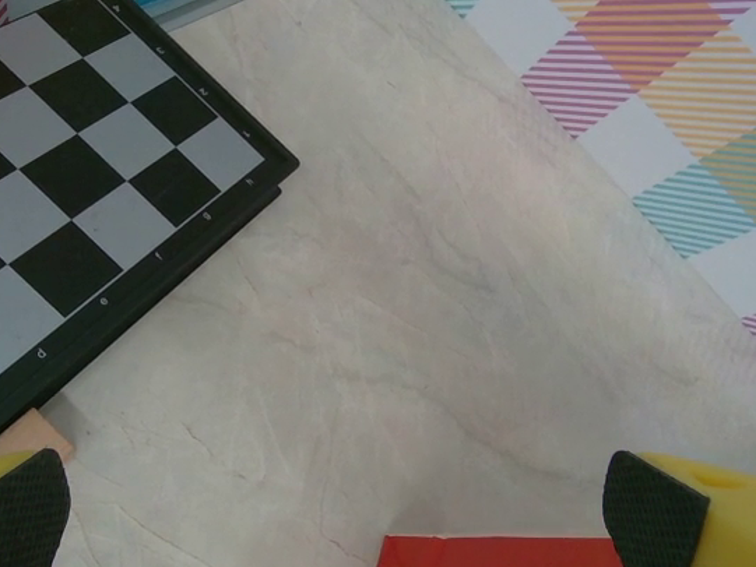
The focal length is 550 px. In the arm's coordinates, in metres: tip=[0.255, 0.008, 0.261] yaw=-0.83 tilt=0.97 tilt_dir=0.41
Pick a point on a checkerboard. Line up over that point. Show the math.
Checkerboard: pixel (46, 190)
Going straight down, the gripper lands at: (135, 518)
Error right in the picture: about -0.076 m
Error up in the picture: about 0.162 m
Picture right, in the arm's axes = (cos(yaw), sin(yaw)) = (cos(-0.83), sin(-0.83)) = (0.675, -0.738)
Picture up, in the arm's axes = (-sin(yaw), cos(yaw)) = (0.738, 0.675)
Move = error right * picture right + error up * picture up = -0.076 * (0.675, -0.738) + 0.162 * (0.738, 0.675) = (0.068, 0.165) m
Target = tip + move = (0.255, 0.008) + (0.068, 0.165) = (0.323, 0.173) m
Distance to move = sqrt(0.068^2 + 0.165^2) = 0.178 m
Lined up already (within 0.02 m)? 0.178 >= 0.02, so no
